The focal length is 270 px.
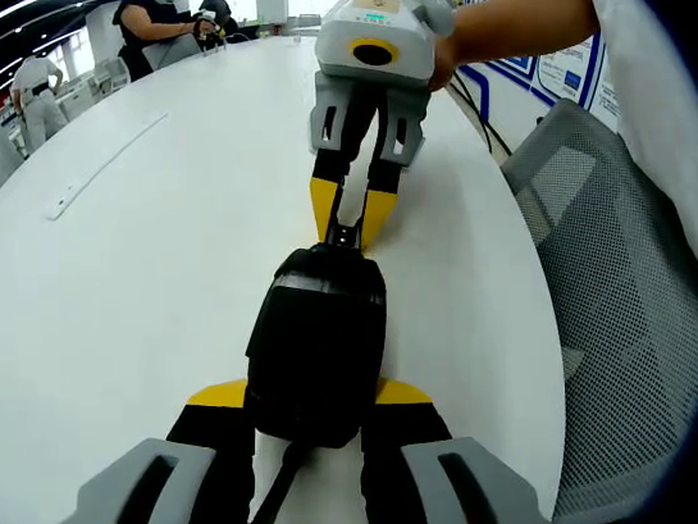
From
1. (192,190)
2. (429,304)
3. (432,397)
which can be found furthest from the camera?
(192,190)

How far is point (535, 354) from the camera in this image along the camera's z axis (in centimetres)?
16.8

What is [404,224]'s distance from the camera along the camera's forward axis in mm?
235

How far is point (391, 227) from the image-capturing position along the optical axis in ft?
0.76

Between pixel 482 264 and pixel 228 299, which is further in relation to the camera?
pixel 482 264

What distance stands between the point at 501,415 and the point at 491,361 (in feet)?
0.13

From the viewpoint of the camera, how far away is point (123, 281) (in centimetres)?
16.6

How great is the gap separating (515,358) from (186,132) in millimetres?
489

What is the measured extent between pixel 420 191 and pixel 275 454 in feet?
0.85

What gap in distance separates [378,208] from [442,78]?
12.9 centimetres

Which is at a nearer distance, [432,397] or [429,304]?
[432,397]

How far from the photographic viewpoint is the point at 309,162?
0.933 ft

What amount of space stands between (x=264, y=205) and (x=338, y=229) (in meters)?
0.08

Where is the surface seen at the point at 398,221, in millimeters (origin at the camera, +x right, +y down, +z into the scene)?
(45, -36, 237)

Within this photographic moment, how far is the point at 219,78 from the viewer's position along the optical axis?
54.4cm

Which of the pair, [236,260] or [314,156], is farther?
[314,156]

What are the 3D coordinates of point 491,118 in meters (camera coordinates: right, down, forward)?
(1.570, -1.506, 2.320)

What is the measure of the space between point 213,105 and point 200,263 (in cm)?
38.8

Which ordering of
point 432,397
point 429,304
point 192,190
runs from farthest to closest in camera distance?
point 192,190 > point 429,304 > point 432,397

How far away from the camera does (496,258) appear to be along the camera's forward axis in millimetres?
223

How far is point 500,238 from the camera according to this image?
23.9cm

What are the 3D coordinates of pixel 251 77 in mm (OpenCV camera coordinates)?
(-232, -467, 534)

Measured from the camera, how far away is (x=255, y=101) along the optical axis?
409 millimetres
